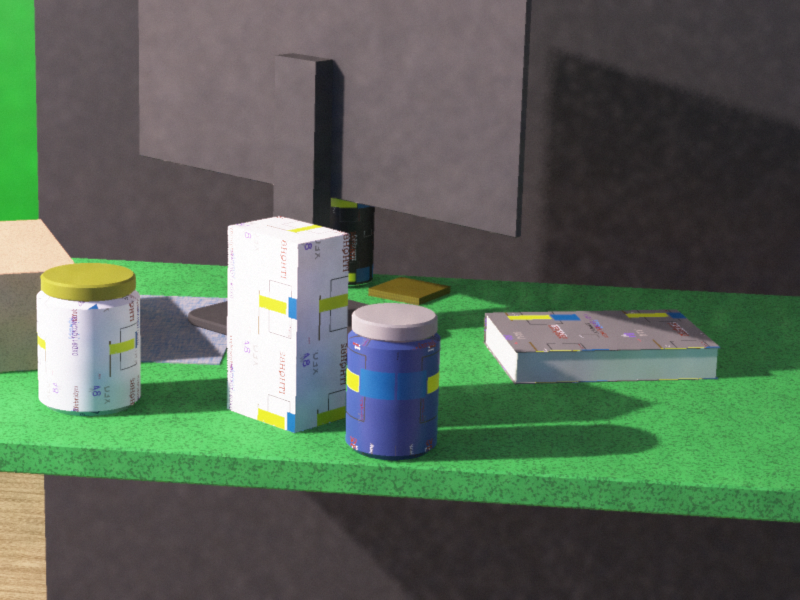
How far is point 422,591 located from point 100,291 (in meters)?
0.993

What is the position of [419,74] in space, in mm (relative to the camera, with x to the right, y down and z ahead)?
(18, -212, 1804)

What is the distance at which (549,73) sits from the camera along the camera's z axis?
2.326 metres

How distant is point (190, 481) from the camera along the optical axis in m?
1.605

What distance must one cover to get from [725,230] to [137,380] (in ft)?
3.025

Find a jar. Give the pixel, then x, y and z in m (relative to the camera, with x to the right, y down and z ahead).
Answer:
(89, 339), at (-0.269, 0.034, 1.657)

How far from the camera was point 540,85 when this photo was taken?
2331mm

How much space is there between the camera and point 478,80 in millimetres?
1758

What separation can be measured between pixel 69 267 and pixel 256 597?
3.099ft

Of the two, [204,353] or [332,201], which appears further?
[332,201]

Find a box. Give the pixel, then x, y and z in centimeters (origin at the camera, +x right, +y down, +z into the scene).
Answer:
[287, 322], at (-9.6, 1.9, 163.3)

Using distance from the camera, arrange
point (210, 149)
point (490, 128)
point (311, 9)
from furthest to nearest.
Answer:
point (210, 149) > point (311, 9) > point (490, 128)

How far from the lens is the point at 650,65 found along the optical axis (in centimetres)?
231.1

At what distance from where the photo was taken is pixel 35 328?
1790 millimetres

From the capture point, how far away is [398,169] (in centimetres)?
184.3

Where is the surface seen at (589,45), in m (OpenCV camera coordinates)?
(0.229, -0.307, 2.313)

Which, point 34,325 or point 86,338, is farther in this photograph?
point 34,325

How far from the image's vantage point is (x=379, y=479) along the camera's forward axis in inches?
62.49

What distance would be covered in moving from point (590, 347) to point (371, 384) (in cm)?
31.9
